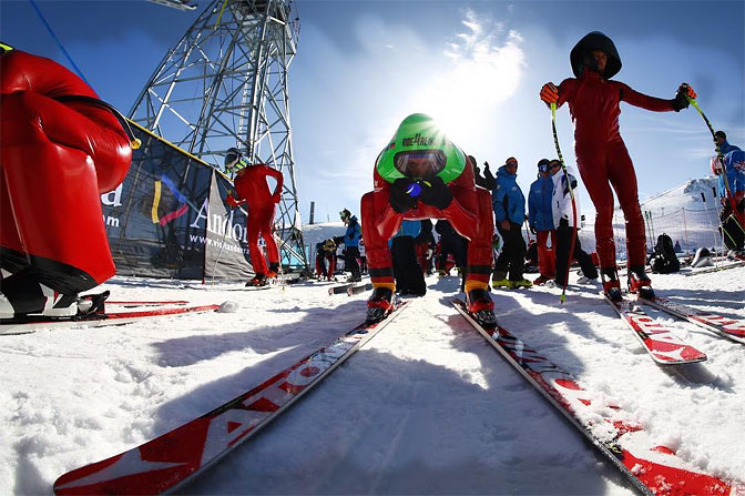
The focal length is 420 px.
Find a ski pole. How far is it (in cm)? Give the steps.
Pixel: (571, 195)
Opposite edges: (553, 102), (564, 300)
Size in the image = sqrt((564 - 553)^2 + (300 - 102)^2) = 198 px
True size: about 134.6 cm
Depth = focal length * true size / size in the image = 420 * 134.6 / 198 = 285.5 cm
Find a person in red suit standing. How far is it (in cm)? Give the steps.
Pixel: (609, 151)
Opposite edges: (593, 31), (631, 291)
Size in the image = sqrt((631 - 593)^2 + (291 - 31)^2) = 263 px
True size: about 183.8 cm
Depth = focal length * true size / size in the image = 420 * 183.8 / 263 = 293.5 cm
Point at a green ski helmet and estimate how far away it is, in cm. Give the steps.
Pixel: (420, 147)
Opposite edges: (381, 151), (465, 154)
Size in the image = sqrt((465 - 381)^2 + (154 - 151)^2) = 84 px
True size: about 45.3 cm
Depth = focal length * true size / size in the image = 420 * 45.3 / 84 = 226.5 cm
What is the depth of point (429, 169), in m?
2.276
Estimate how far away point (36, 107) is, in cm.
164.5
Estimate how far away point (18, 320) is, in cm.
180.8
